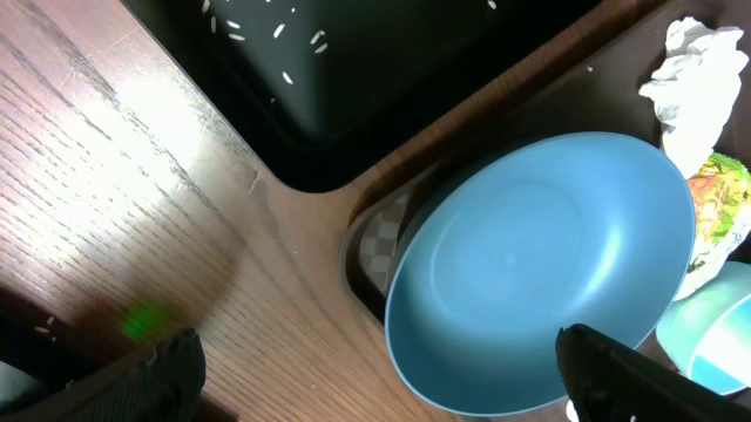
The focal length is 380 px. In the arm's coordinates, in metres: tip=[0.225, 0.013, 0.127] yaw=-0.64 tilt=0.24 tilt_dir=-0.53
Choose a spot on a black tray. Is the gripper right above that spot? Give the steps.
Black tray: pixel (418, 52)
Going straight down, the gripper lands at: (328, 200)
Gap right in the image ≈ 0.054 m
Gap up in the image ≈ 0.064 m
Image right, in the arm's axes = (cos(yaw), sin(yaw)) = (cos(-0.64), sin(-0.64)) = (0.802, -0.597)
Image up, in the arm's axes = (-sin(yaw), cos(yaw)) = (0.597, 0.802)
Move = gap right × image right + gap up × image up = 0.054 × (0.802, -0.597) + 0.064 × (0.597, 0.802) = (0.082, 0.019) m
New position = tip + move = (0.225, 0.013) + (0.082, 0.019) = (0.307, 0.032) m
Length of the move = √(0.082² + 0.019²) = 0.084 m
Lined up (within 0.02 m)? 0.084 ≥ 0.02, so no
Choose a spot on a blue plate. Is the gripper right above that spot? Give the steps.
Blue plate: pixel (548, 250)
Going straight down, the gripper lands at: (328, 200)
Gap right in the image ≈ 0.158 m
Gap up in the image ≈ -0.066 m
Image right, in the arm's axes = (cos(yaw), sin(yaw)) = (cos(-0.64), sin(-0.64)) = (0.802, -0.597)
Image up, in the arm's axes = (-sin(yaw), cos(yaw)) = (0.597, 0.802)
Move = gap right × image right + gap up × image up = 0.158 × (0.802, -0.597) + (-0.066) × (0.597, 0.802) = (0.087, -0.147) m
New position = tip + move = (0.225, 0.013) + (0.087, -0.147) = (0.312, -0.134) m
Length of the move = √(0.087² + (-0.147)²) = 0.171 m
Lined up (within 0.02 m)? 0.171 ≥ 0.02, so no
